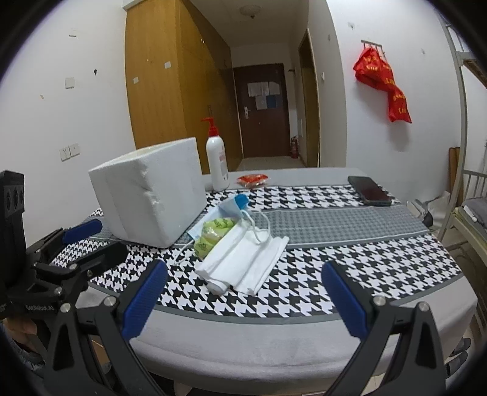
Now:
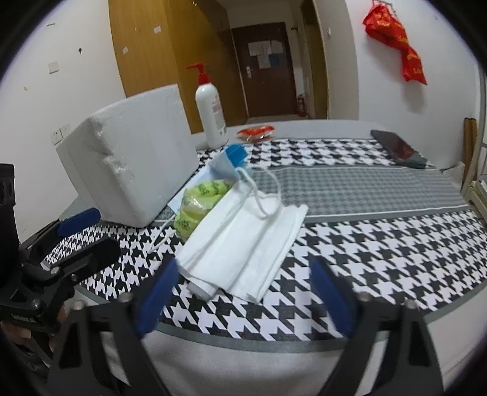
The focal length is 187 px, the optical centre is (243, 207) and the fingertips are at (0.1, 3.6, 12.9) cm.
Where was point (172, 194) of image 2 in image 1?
[188, 225]
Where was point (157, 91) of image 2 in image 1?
[182, 142]
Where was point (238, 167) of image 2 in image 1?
[242, 210]
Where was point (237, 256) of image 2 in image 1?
[241, 267]
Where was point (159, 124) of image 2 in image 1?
[182, 170]
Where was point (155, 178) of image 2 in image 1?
[177, 211]
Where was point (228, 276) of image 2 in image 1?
[236, 278]
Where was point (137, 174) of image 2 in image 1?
[166, 206]
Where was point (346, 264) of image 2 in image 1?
[313, 273]
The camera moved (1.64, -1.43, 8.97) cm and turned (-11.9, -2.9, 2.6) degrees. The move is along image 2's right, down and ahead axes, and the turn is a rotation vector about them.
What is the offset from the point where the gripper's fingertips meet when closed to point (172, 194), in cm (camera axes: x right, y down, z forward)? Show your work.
In image 1: (188, 225)
Lens distortion: small
Corrected for the turn = (188, 225) rotated by (11.9, 2.9, -2.6) degrees = (198, 188)
Disparity in x = 198 - 172 = 26 px
Pixels from centre = 198 - 243 = -45 px
Depth = (focal length * move right - pixels from centre * move ahead) / disparity = (187 * 1.64 - (-45) * 8.97) / 26 = (306.68 - (-403.65)) / 26 = 710.33 / 26 = 27.3 cm
Right of the camera ≈ -11.0 cm
Down from the camera ≈ -2.0 cm
From the fingertips = (right, down, depth) - fingertips = (-11.0, -2.0, 27.3) - (0.1, 3.6, 12.9) = (-11.1, -5.6, 14.4) cm
Between the fingers? no
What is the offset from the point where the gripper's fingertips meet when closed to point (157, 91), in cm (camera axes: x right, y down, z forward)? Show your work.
In image 1: (182, 142)
Lens distortion: too large to triangulate
Estimated depth ≈ 20.6 cm
Right of the camera ≈ -12.2 cm
Down from the camera ≈ -16.4 cm
From the fingertips = (right, down, depth) - fingertips = (-12.2, -16.4, 20.6) - (0.1, 3.6, 12.9) = (-12.3, -20.0, 7.7) cm
Between the fingers? no
